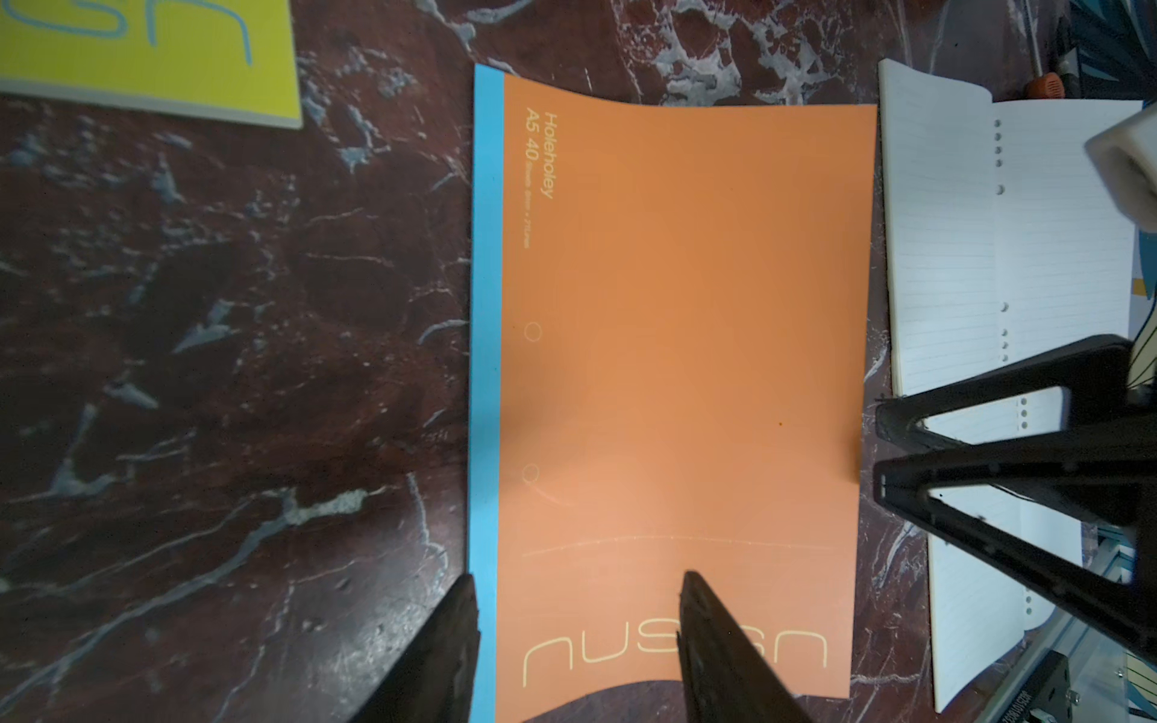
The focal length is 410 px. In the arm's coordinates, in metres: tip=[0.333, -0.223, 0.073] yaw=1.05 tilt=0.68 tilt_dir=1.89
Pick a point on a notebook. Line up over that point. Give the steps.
Notebook: at (1010, 234)
Spot straight below the gripper: (502, 514)
Error right in the image ≈ 0.418 m
Error up in the image ≈ 0.147 m
Image right, in the arm's axes = (cos(yaw), sin(yaw)) = (cos(1.05), sin(1.05)) = (0.498, 0.867)
Image up, in the arm's axes = (-sin(yaw), cos(yaw)) = (-0.867, 0.498)
Move = error right * image right + error up * image up = 0.418 * (0.498, 0.867) + 0.147 * (-0.867, 0.498) = (0.081, 0.436) m
Target = tip + move = (0.333, -0.223) + (0.081, 0.436) = (0.414, 0.213) m
Distance to move = sqrt(0.081^2 + 0.436^2) = 0.443 m
Lined up before the move (within 0.02 m)? 0.443 >= 0.02, so no
